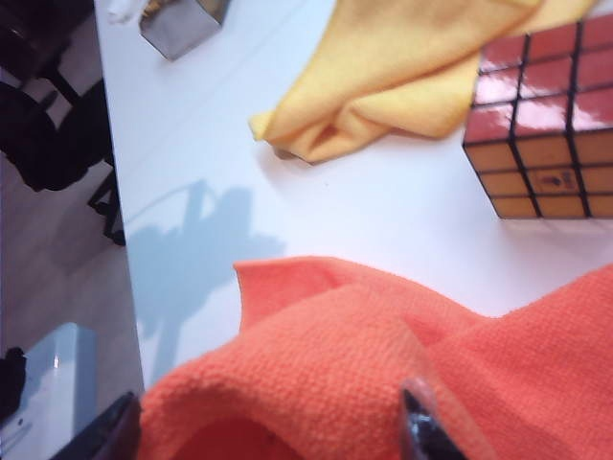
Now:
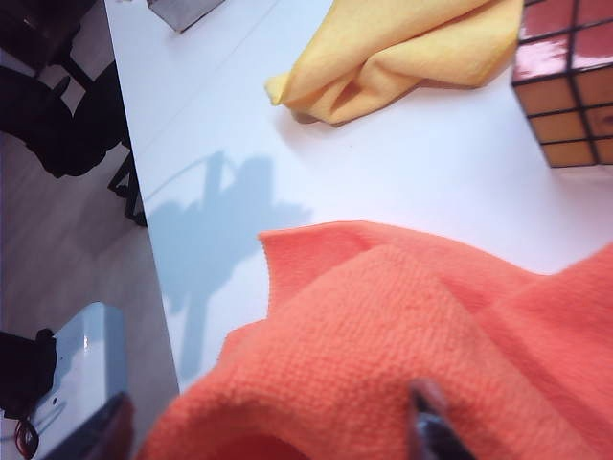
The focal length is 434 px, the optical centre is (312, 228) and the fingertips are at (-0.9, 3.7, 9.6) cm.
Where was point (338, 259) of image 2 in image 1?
[307, 292]
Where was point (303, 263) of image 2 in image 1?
[274, 293]
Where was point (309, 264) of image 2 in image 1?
[280, 295]
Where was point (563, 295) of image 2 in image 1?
[502, 339]
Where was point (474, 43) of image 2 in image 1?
[439, 99]
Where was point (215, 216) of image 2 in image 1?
[193, 243]
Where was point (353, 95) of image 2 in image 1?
[330, 137]
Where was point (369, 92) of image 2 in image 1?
[344, 135]
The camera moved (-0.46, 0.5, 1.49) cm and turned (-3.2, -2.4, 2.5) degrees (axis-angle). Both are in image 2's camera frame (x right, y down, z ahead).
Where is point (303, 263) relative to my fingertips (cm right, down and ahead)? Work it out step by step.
Same point in image 1: (274, 293)
Lens distortion: small
Corrected for the turn = (274, 293) rotated by (3.2, 2.4, -2.5) degrees = (295, 269)
Parallax in x = 295 - 303 = -8 px, too small to triangulate
Depth ≈ 22.7 cm
Right of the camera = (x - centre x) · depth / focal length = (303 - 312) · 22.7 / 434 = -0.5 cm
Down from the camera = (y - centre y) · depth / focal length = (263 - 228) · 22.7 / 434 = 1.8 cm
From the fingertips = (right, down, depth) - fingertips = (-0.5, 1.8, 22.7) - (-0.9, 3.7, 9.6) = (0.4, -1.9, 13.1) cm
Between the fingers? no
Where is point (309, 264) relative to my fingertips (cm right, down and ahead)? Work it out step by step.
Same point in image 1: (280, 295)
Lens distortion: small
Corrected for the turn = (280, 295) rotated by (3.2, 2.4, -2.5) degrees = (301, 271)
Parallax in x = 301 - 309 = -8 px, too small to triangulate
Depth ≈ 22.5 cm
Right of the camera = (x - centre x) · depth / focal length = (309 - 312) · 22.5 / 434 = -0.2 cm
Down from the camera = (y - centre y) · depth / focal length = (264 - 228) · 22.5 / 434 = 1.9 cm
From the fingertips = (right, down, depth) - fingertips = (-0.2, 1.9, 22.5) - (-0.9, 3.7, 9.6) = (0.7, -1.8, 12.9) cm
Between the fingers? no
